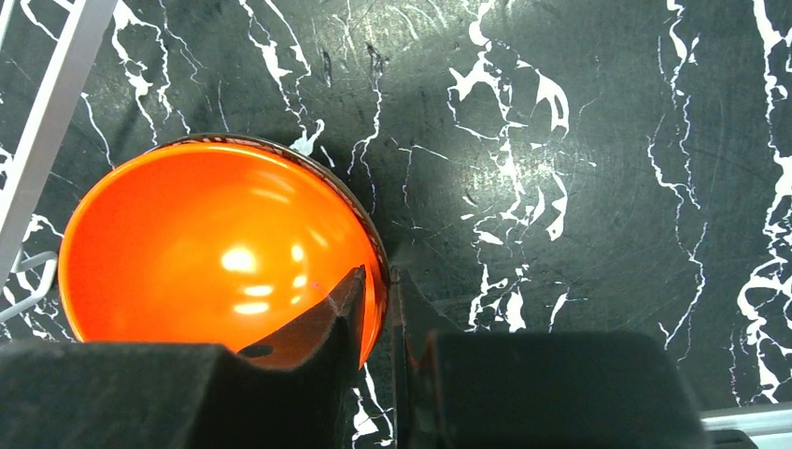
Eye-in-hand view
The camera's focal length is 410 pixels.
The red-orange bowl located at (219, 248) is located 0.069 m from the end effector's fingertips.
